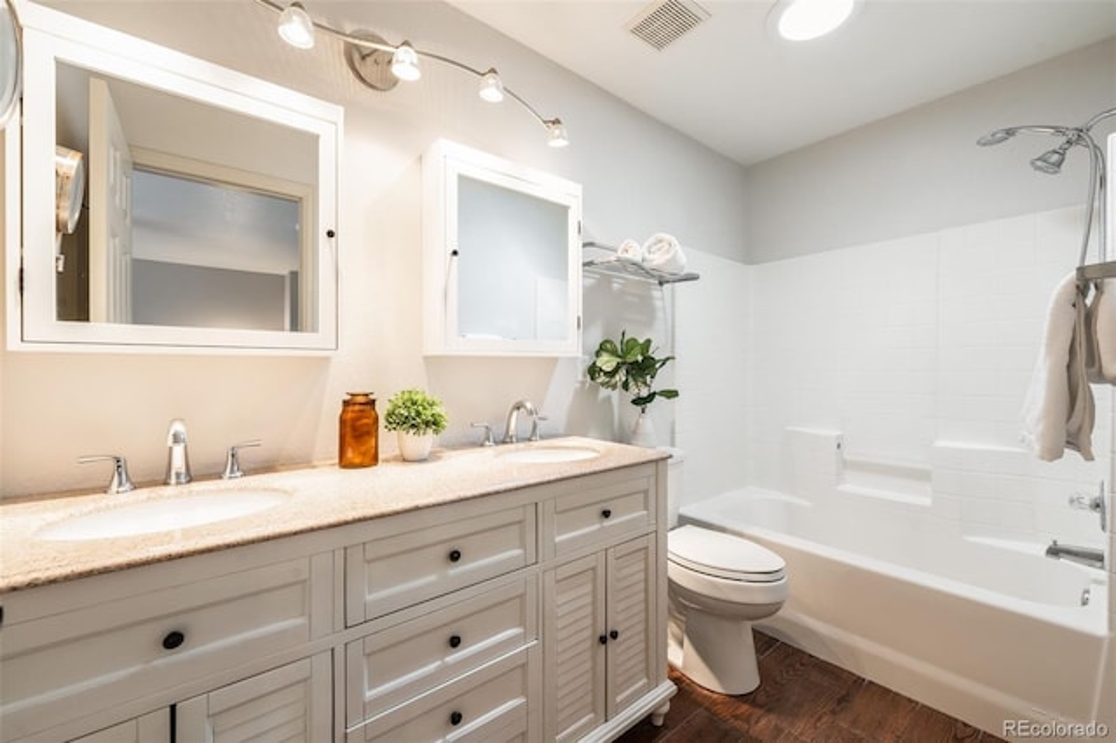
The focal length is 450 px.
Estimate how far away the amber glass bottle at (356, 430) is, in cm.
127.4
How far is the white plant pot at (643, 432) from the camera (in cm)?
201.9
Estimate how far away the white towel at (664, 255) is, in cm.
202.9
